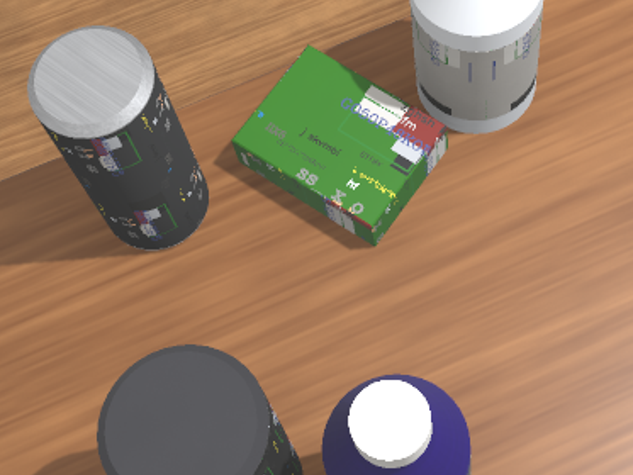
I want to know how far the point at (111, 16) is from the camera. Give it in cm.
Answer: I'd estimate 146.9 cm.
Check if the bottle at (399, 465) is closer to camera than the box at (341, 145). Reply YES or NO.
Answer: YES
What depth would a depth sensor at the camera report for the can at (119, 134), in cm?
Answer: The can at (119, 134) sits about 55.8 cm away.
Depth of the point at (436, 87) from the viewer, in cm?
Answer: Maybe 65.0 cm.
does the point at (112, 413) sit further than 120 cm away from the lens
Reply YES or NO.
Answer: NO
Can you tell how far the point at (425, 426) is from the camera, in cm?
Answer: 48.5 cm from the camera.
